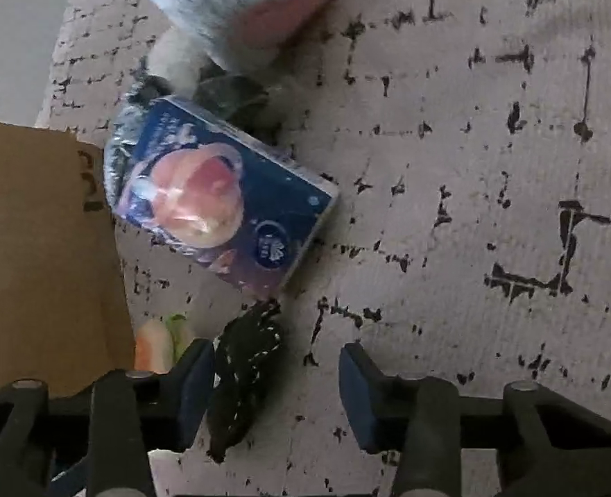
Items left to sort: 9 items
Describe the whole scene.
A gripper with two dark fingers is above a pale surface with dark broken markings. A blue pack with a pink round design lies near a brown cardboard box, with a crumpled black item below it. Part of a fluffy pale blue and pink object shows at the top.
Which one is more in the foreground, the box located at column 30, row 257 or the spot at column 98, row 412?
spot at column 98, row 412
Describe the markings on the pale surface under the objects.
It has dark, broken lines and specks scattered across it.
What depth would a depth sensor at the camera report for the spot at column 360, row 166? Answer in inches. Roughly is fine.
7
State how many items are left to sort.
There are 9 items left to sort.
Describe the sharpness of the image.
Slightly soft and grainy
Is the point located at column 225, row 201 in excess of 20 inches from the lens?
no
